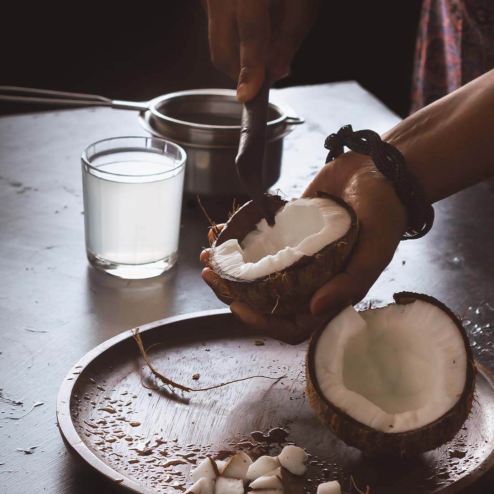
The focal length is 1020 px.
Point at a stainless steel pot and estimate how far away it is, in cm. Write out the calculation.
Pixel: (216, 136)
Endpoints: (140, 114), (281, 155)
Size in pixels = √((281 - 140)² + (155 - 114)²) = 147 px
True size ≈ 11.9 cm
Distance from the camera = focal length × true size / size in pixels = 1020 × 11.9 / 147 = 82.6 cm
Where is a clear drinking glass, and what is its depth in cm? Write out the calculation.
Pixel: (132, 204)
Endpoints: (131, 278), (134, 137)
Size in pixels = √((134 - 131)² + (278 - 137)²) = 141 px
True size ≈ 10.3 cm
Distance from the camera = focal length × true size / size in pixels = 1020 × 10.3 / 141 = 74.5 cm
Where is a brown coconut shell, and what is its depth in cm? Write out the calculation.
Pixel: (394, 439)
Endpoints: (320, 419), (474, 386)
Size in pixels = √((474 - 320)² + (419 - 386)²) = 157 px
True size ≈ 8.7 cm
Distance from the camera = focal length × true size / size in pixels = 1020 × 8.7 / 157 = 56.5 cm
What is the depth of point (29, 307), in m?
0.717
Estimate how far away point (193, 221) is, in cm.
85.2
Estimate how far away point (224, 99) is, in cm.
88.0
